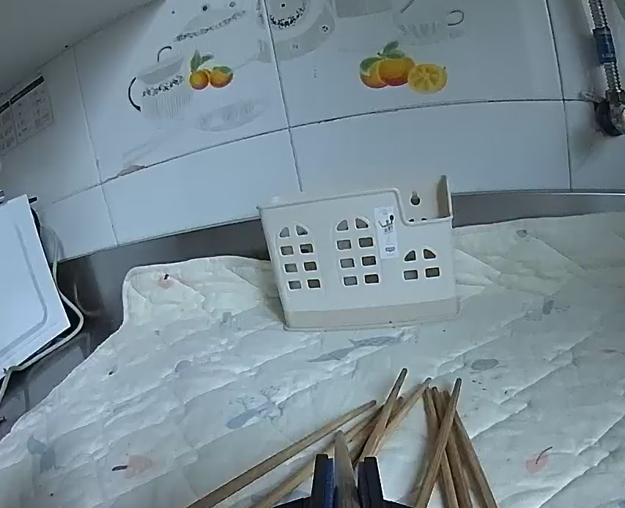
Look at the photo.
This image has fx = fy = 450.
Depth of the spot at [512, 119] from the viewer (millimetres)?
The camera is 473 mm from the spot at [512, 119].
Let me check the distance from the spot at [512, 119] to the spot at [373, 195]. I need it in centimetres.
It comes to 20.5 cm.
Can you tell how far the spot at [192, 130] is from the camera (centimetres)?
I'd estimate 59.8 cm.
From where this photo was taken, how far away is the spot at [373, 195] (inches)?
Estimated at 16.8 in.
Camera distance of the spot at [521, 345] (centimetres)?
37.0 cm, roughly.
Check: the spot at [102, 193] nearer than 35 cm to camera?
no
